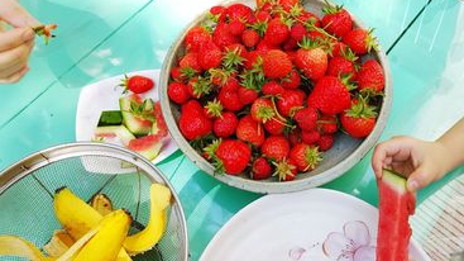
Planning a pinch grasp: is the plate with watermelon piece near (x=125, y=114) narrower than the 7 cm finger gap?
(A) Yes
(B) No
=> B
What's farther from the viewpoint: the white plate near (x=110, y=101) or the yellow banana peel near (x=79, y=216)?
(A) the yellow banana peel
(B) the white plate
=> B
